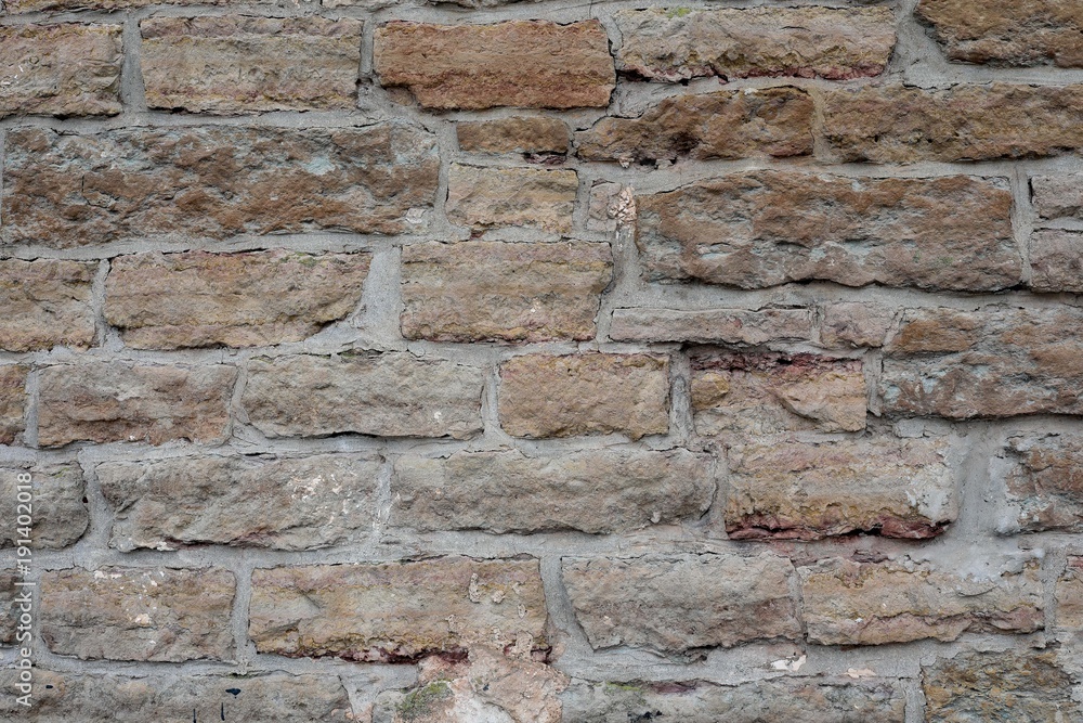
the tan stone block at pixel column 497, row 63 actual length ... 0.3 m.
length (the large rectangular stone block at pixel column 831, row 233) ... 0.5 m.
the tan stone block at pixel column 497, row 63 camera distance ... 1.5 m.
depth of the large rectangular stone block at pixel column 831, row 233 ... 1.5 m.
